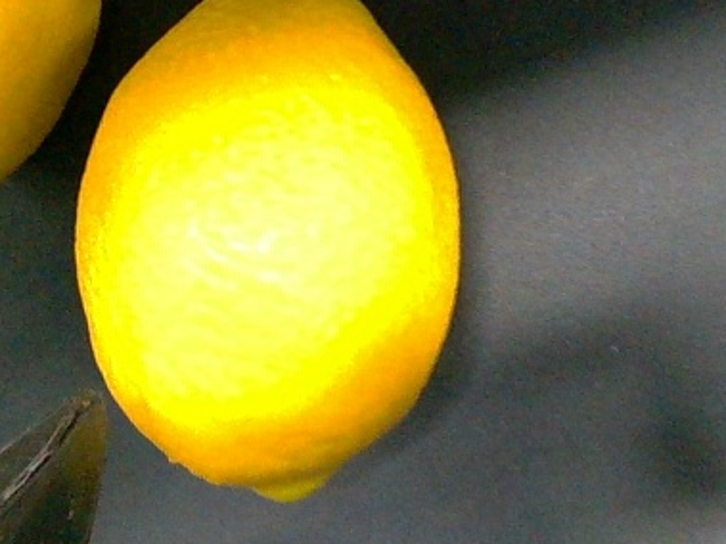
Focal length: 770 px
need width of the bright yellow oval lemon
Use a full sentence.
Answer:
Width-wise, the bright yellow oval lemon comes in at 6.7 cm.
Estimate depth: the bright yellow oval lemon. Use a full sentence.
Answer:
Along the camera's viewing axis, the bright yellow oval lemon is 10.4 cm out.
